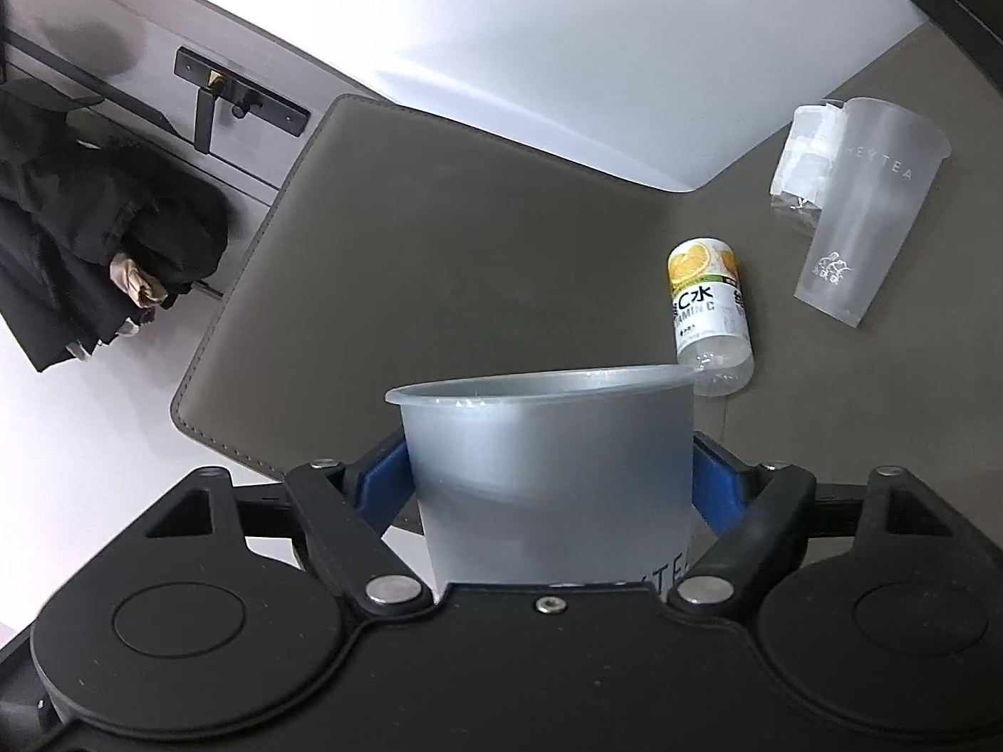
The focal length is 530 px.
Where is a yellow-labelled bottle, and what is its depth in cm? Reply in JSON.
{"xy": [712, 332], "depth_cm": 38.6}
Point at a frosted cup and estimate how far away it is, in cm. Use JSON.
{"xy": [890, 155], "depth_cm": 27.1}
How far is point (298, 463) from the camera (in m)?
0.330
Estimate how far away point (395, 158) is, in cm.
45.7
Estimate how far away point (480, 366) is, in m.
0.406
